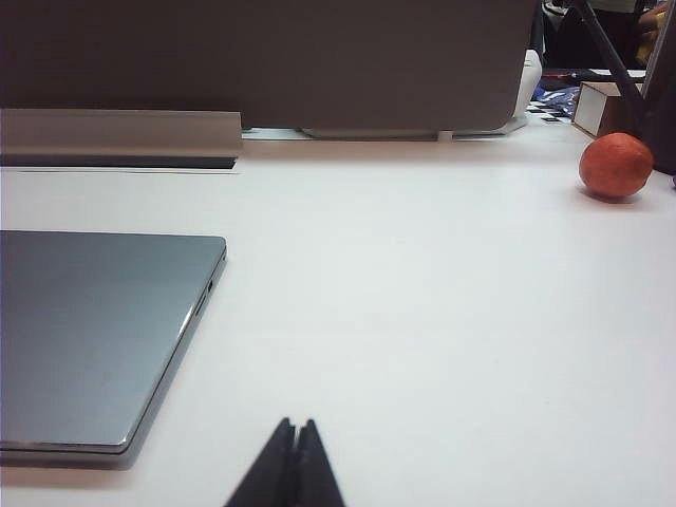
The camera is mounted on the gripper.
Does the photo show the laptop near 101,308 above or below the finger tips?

above

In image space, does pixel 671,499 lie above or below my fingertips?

below

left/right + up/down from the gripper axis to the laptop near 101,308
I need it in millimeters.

left: 170 mm, down: 135 mm

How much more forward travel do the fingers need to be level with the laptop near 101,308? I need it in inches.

8.2 in

